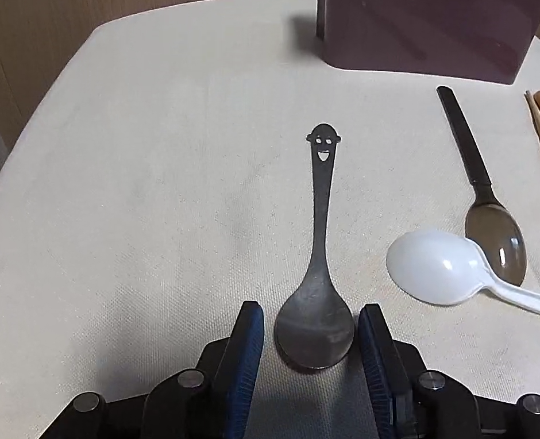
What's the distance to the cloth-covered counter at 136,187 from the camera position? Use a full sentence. From the lens, the cloth-covered counter at 136,187 is about 173 mm away.
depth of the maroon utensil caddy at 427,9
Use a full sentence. The distance from the camera to the maroon utensil caddy at 427,9 is 200 mm.
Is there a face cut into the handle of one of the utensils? Yes, a smiling face
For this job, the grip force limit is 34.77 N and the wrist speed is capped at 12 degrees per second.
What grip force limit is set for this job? 34.77 N
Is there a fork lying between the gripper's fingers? No, there is no fork between the gripper's fingers.
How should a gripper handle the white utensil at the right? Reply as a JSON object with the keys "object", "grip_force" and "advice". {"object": "white spoon", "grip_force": "light", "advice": "Close the fingers gently and avoid bending the thin handle."}
